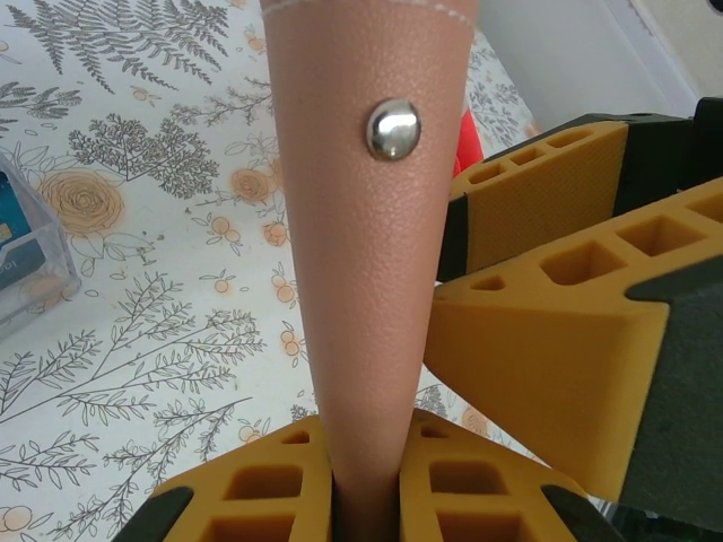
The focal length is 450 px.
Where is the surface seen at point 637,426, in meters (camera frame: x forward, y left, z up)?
(0.062, -0.040, -0.022)

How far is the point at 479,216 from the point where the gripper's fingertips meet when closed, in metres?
0.06

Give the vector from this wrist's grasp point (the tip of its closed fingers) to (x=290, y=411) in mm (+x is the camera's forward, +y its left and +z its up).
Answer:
(173, 41, -49)

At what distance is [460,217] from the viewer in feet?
0.39

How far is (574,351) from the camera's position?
0.205 ft

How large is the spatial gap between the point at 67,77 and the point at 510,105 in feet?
1.79

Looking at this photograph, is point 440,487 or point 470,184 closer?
point 440,487

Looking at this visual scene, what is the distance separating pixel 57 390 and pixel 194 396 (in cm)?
6.4

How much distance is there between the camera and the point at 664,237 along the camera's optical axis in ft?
0.23

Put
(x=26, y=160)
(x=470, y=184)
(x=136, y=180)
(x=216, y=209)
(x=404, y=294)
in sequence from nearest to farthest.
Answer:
(x=404, y=294), (x=470, y=184), (x=26, y=160), (x=136, y=180), (x=216, y=209)

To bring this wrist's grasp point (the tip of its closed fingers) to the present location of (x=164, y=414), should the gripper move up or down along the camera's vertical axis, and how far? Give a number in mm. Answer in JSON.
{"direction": "down", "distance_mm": 39}

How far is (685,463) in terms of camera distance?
65 millimetres

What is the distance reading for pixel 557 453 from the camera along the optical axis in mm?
70

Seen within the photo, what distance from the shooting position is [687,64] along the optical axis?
0.61 meters

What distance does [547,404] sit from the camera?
0.07 m

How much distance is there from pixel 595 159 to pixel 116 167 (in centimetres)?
25.6

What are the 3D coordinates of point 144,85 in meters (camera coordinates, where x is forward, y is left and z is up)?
(0.296, 0.143, 0.125)

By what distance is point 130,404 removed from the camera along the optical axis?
0.723 ft

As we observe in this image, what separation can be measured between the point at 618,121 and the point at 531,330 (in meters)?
0.08

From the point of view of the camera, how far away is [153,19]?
32.2cm

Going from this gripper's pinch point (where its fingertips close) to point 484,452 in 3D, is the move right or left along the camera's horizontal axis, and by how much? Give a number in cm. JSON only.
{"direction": "right", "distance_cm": 1.9}

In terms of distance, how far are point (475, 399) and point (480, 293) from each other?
0.79 inches

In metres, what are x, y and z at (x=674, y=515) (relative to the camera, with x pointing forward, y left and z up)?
(0.069, -0.050, -0.038)

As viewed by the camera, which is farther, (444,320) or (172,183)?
(172,183)

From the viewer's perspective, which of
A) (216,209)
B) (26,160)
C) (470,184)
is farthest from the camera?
(216,209)

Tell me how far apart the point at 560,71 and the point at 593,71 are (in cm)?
5.1

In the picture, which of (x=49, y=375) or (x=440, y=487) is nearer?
(x=440, y=487)
